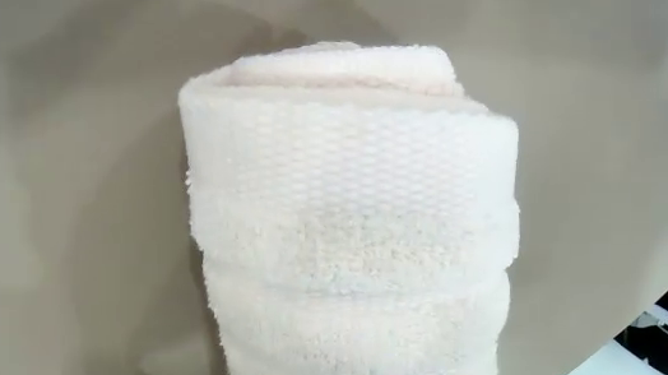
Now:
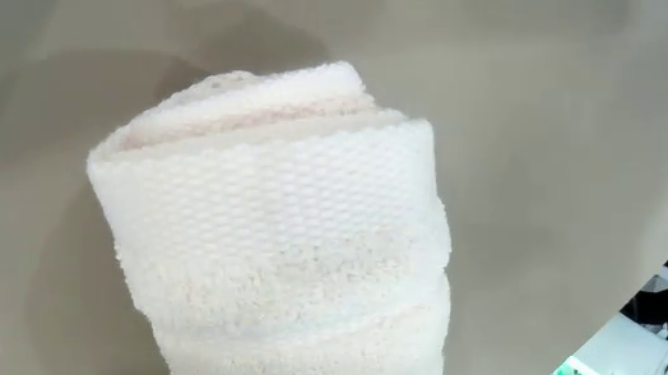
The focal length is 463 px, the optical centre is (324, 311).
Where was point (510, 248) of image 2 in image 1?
[543, 253]
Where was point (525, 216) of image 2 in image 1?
[560, 225]
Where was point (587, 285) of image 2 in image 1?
[599, 300]
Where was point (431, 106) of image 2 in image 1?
[500, 108]
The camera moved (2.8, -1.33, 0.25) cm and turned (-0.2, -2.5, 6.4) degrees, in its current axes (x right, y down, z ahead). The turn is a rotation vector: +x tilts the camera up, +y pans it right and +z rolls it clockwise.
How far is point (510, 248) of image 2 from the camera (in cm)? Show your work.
In image 1: (543, 253)
Lens distortion: too large to triangulate
Depth ≈ 21.6 cm
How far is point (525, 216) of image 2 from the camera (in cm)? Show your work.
In image 1: (560, 225)
Lens distortion: too large to triangulate
Depth ≈ 21.3 cm
